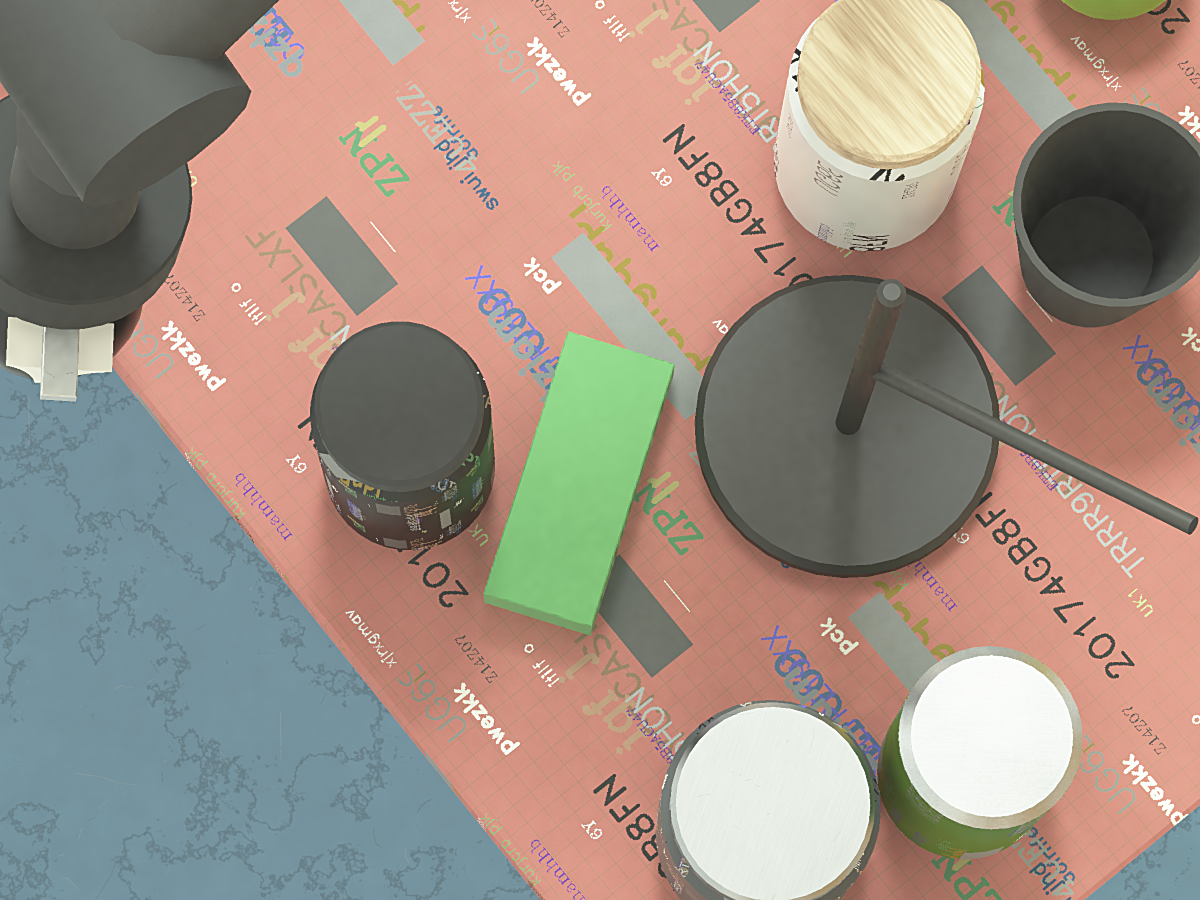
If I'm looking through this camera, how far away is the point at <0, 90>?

around 1.82m

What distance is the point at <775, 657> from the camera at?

around 1.78m

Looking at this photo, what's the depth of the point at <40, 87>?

around 1.46m

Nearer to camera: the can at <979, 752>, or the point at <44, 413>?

the can at <979, 752>

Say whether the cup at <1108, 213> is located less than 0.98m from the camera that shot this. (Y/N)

N

